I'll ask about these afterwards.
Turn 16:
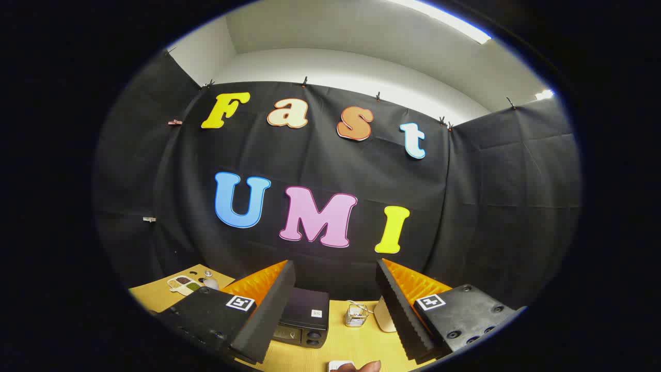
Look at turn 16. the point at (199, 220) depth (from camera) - 64.4 cm
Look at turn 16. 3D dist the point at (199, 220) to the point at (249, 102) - 81.9 cm
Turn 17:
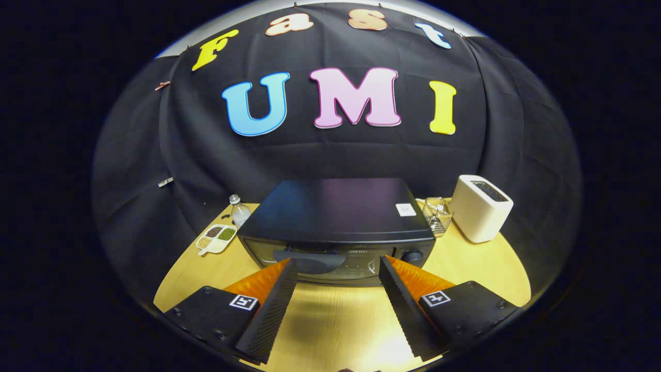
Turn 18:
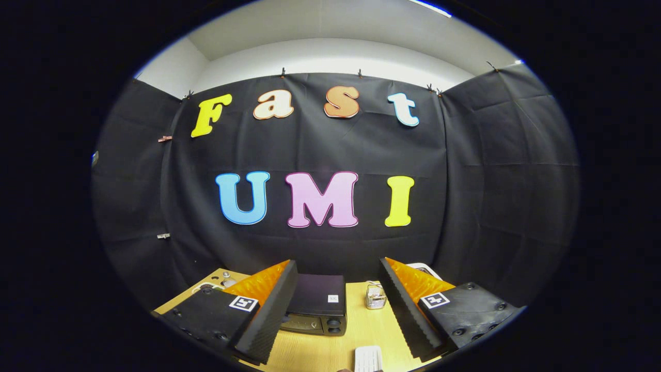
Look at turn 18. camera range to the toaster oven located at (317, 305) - 35.3 cm
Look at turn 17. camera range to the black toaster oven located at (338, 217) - 27.2 cm
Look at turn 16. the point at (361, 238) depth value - 79.0 cm
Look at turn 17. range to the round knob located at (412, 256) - 22.0 cm
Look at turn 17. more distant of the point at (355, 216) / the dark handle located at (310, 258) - The point at (355, 216)
